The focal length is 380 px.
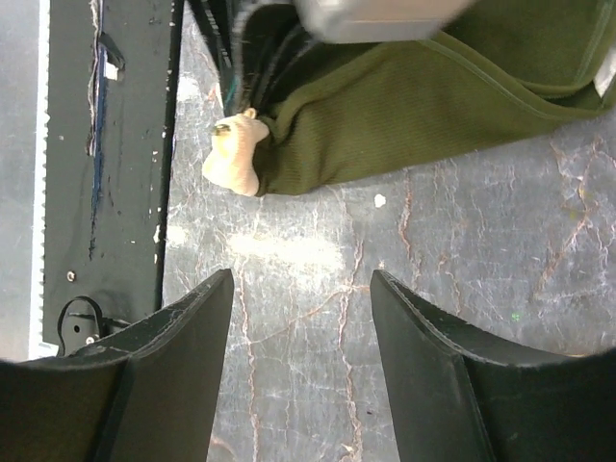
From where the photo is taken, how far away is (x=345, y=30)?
0.287ft

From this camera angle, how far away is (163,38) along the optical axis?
26.4cm

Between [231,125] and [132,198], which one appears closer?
[231,125]

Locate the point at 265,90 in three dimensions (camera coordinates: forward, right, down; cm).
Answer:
(20.4, -2.2, -7.7)

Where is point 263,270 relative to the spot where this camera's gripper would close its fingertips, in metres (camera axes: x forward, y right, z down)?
(0.101, -0.026, 0.005)

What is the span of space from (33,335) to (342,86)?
12.80 inches

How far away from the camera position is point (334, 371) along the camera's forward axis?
0.779ft

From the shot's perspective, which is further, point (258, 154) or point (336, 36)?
point (258, 154)

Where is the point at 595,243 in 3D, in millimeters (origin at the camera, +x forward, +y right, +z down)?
(188, 146, 6)

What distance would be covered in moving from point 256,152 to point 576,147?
16.6 cm

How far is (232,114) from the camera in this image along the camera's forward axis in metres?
0.221

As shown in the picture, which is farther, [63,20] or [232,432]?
[63,20]

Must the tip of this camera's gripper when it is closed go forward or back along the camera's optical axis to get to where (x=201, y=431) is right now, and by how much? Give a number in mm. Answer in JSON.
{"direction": "back", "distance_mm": 43}

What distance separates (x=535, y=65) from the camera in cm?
18.5

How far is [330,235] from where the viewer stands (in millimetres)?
233

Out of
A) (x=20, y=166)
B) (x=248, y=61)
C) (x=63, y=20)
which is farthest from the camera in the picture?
(x=20, y=166)

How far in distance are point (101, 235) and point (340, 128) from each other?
0.674ft

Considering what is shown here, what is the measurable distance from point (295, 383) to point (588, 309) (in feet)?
0.566

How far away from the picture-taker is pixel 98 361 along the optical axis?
7.0cm

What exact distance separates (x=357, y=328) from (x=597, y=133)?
0.536 ft

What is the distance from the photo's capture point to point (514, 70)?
188 mm

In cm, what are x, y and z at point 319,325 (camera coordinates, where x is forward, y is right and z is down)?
(23.9, 0.8, 5.9)

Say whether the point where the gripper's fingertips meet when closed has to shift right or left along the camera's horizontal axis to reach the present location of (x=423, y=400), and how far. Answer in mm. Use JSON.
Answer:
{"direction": "right", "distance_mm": 29}

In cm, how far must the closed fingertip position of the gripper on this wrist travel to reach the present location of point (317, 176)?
8.5

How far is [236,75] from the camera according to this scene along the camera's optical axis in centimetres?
19.2

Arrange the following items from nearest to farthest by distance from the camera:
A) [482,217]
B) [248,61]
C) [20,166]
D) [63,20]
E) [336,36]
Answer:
[336,36]
[248,61]
[482,217]
[63,20]
[20,166]

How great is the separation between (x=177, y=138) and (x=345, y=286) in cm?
15.6
